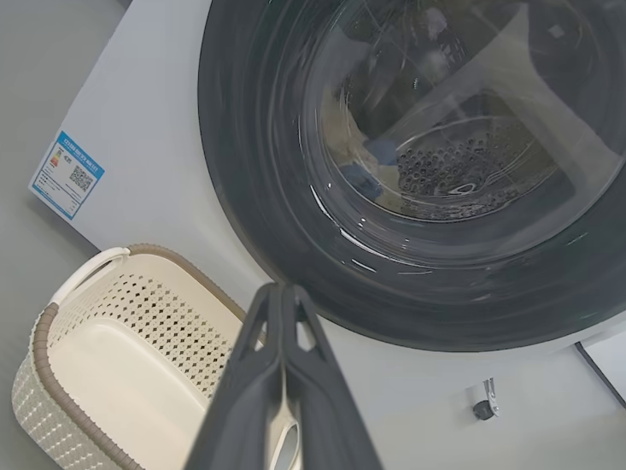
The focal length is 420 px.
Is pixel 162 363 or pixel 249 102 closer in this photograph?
pixel 249 102

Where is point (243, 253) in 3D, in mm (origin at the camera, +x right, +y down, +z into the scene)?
(-74, 20, 445)

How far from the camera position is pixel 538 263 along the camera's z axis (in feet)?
1.26

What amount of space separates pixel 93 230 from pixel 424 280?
346 mm

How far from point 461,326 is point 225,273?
244 millimetres

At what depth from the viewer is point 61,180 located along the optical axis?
404 mm

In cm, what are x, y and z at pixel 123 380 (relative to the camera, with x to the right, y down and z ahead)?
(-20.5, 15.9, 44.4)

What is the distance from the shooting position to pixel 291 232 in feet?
1.26

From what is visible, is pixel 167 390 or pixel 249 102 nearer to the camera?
pixel 249 102

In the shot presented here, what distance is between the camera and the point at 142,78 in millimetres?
336

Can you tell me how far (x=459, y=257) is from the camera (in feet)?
1.34

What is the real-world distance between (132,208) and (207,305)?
0.423 feet

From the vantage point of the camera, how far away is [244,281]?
471mm

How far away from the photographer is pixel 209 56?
295mm

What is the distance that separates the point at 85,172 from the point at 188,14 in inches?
7.52

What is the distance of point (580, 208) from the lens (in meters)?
0.36
